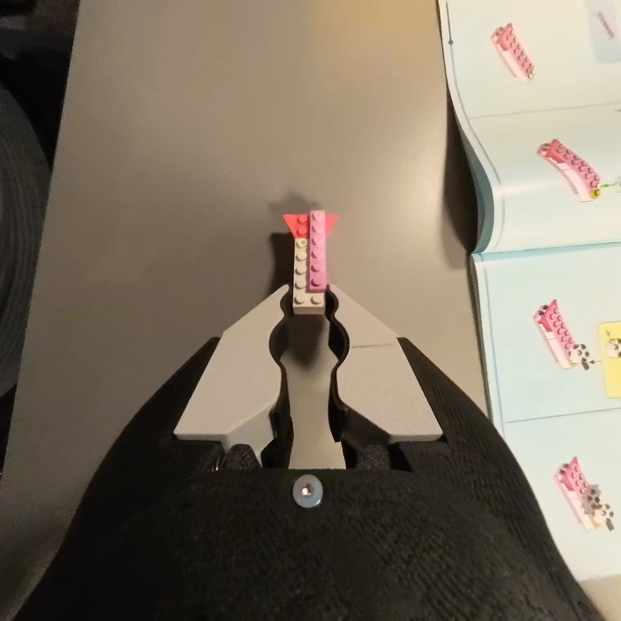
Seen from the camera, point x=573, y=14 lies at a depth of 17.1 cm.
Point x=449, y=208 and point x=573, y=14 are 15.7 cm apart.
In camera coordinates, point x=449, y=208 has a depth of 16.2 cm.
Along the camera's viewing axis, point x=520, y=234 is 14.4 cm out.
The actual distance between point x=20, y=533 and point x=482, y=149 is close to 33.3 cm.
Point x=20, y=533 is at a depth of 14.2 cm.
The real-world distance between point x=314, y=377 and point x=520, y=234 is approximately 14.0 cm.
